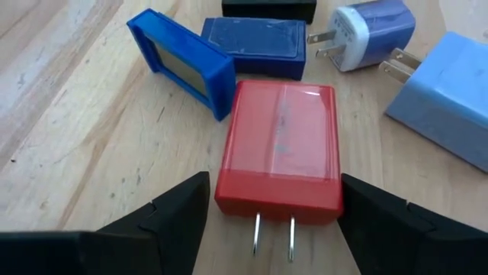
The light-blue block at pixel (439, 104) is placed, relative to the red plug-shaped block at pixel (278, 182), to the right in this shot.
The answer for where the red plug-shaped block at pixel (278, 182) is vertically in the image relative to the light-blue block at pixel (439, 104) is down.
